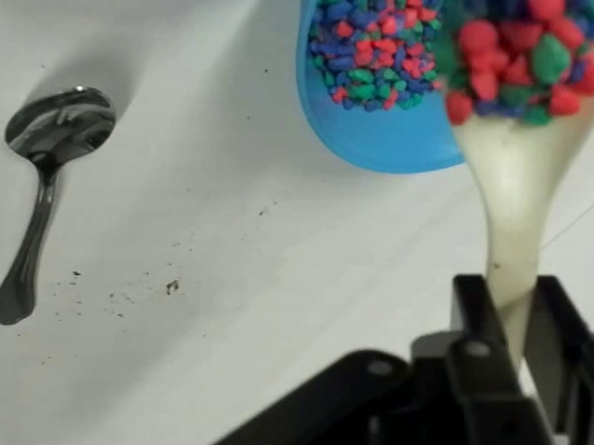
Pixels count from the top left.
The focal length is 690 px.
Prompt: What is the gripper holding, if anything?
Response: The gripper is holding a white spoon heaped with small red, green and blue pieces.

Prompt: Are the camera and the blue bowl at pixel x=388, y=146 separated by more than 20 inches? Write 1 for yes and 0 for no.
Response: 0

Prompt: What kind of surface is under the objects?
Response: A white surface with dark specks

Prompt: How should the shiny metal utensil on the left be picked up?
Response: Grip it by the handle

